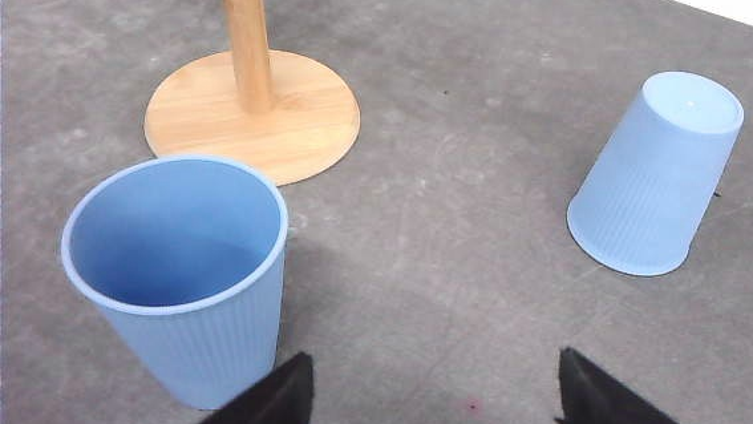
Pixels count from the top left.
Looking at this image, is the inverted cup at <659, 173> narrow enough for a gripper whose fingers open to 30 millimeters?
A: Yes
B: No
B
Tell me: right or left, which way does the upright cup at <179, 275> have to move to be centred across the width of the photo?
A: right
B: left
A
Is the width of the upright cup at <179, 275> over 100 millimeters?
A: Yes
B: No
B
Where the inverted cup at <659, 173> is the reference, is the upright cup at <179, 275> right or left of it in the photo?
A: right
B: left
B
is the upright cup at <179, 275> down or up from the inverted cup at <659, 173> in the photo? choose one
A: down
B: up
A
